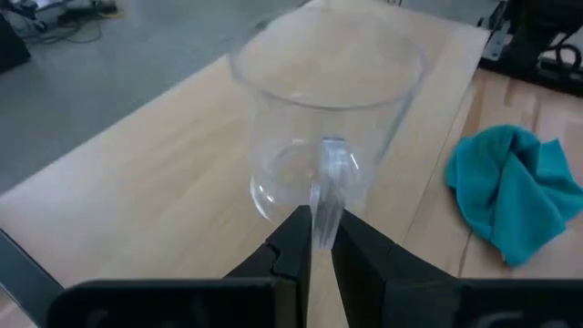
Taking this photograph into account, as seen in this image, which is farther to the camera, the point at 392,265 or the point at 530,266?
the point at 530,266

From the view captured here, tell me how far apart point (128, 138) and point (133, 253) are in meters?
0.090

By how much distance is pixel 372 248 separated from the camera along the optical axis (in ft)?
0.233

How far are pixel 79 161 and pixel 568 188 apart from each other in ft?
1.640

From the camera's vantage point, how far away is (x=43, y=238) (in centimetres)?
16.6

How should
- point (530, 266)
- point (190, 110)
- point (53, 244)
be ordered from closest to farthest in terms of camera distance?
point (53, 244) → point (190, 110) → point (530, 266)

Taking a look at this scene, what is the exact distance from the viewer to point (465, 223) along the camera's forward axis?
1.144 feet

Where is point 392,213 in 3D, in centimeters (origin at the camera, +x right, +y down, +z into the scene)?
(6.4, 3.1, 19.2)

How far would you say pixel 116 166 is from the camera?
0.662ft

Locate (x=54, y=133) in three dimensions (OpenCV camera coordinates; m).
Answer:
(-1.174, -0.163, 1.429)

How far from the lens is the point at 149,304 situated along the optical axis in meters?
0.035

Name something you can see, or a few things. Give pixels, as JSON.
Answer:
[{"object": "empty clear glass cup", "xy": [329, 118]}]

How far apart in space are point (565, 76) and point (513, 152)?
30.2cm

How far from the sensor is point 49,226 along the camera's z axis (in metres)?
0.171

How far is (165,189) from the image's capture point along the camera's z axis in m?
0.194

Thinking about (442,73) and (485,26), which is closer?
(442,73)

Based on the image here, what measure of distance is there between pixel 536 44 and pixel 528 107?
11.4 centimetres

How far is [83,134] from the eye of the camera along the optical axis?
1.431 m
